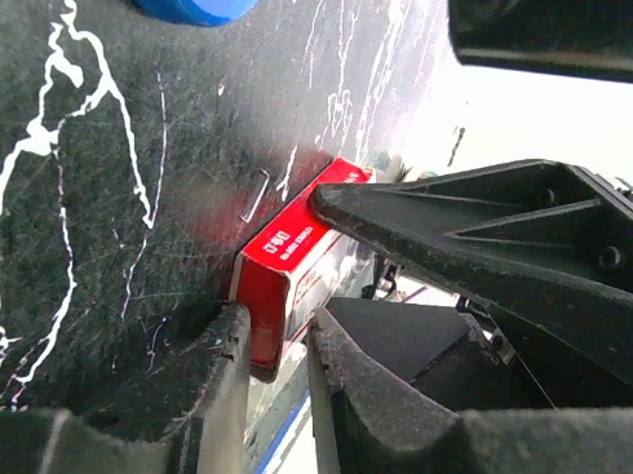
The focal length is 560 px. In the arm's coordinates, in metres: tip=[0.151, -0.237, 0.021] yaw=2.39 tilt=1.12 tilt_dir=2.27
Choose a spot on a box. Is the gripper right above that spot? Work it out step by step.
Box: at (293, 264)
Going straight down, the gripper lands at: (239, 299)
Gap right in the picture ≈ 0.007 m
Gap up in the picture ≈ 0.016 m
Picture right, in the arm's axes = (cos(yaw), sin(yaw)) = (cos(2.39), sin(2.39)) = (-0.731, 0.683)
Picture up, in the arm's axes = (-sin(yaw), cos(yaw)) = (-0.683, -0.731)
Move = gap right · picture right + gap up · picture up = 0.007 · (-0.731, 0.683) + 0.016 · (-0.683, -0.731) = (-0.016, -0.007) m
Goal = tip + move = (0.151, -0.237) + (-0.016, -0.007) = (0.135, -0.244) m
Distance to move = √((-0.016)² + (-0.007)²) = 0.017 m
Lined up (within 0.02 m)? 0.017 < 0.02, so yes
